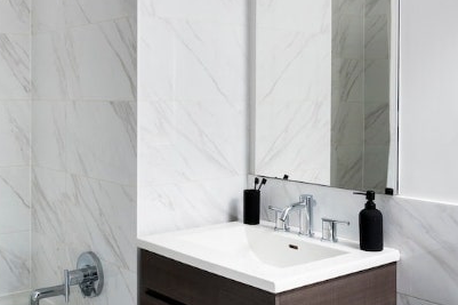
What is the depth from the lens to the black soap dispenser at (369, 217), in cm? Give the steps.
Opposite edges: (370, 190), (371, 252)
Actual size across the line of sight ~ 19.7 cm
Apparent size = sqrt((371 - 370)**2 + (252 - 190)**2) = 62 px
Focal length ~ 650 px
Distance = focal length * actual size / apparent size = 650 * 19.7 / 62 = 206.5 cm
